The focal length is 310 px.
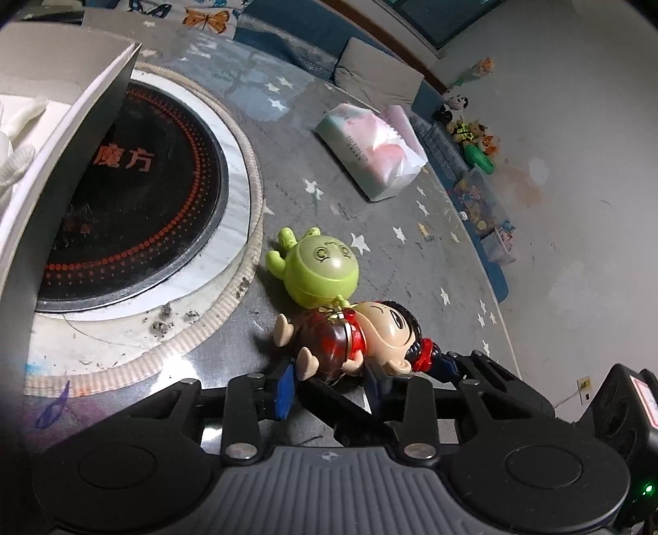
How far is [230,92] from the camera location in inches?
11.19

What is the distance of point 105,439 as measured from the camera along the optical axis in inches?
2.06

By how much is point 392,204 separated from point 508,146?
2.097 m

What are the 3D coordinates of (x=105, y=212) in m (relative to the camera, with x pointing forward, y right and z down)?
(0.151, -0.143, -0.049)

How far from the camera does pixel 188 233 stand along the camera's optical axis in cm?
18.8

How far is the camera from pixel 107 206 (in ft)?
0.503

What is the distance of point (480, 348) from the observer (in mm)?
385

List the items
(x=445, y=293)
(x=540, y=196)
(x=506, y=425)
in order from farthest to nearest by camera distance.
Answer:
(x=540, y=196) → (x=445, y=293) → (x=506, y=425)

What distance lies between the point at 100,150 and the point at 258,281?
6.41 inches

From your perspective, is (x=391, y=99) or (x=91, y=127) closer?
(x=91, y=127)

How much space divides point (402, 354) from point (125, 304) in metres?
0.161

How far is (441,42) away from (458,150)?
144.8 centimetres

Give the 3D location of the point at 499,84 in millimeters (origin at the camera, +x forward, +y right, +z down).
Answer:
(1787, 1374, -1674)

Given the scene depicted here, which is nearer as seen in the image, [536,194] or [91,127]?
[91,127]

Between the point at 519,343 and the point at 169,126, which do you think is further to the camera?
the point at 519,343

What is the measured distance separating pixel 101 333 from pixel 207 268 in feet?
0.267

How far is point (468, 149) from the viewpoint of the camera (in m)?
1.874

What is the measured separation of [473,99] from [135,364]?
2784 mm

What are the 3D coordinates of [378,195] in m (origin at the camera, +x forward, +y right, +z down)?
(0.342, 0.055, -0.110)

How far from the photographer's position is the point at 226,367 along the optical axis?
16.3cm

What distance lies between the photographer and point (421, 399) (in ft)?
0.287

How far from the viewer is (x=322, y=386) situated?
14.7 cm

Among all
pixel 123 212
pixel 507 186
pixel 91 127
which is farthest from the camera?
pixel 507 186
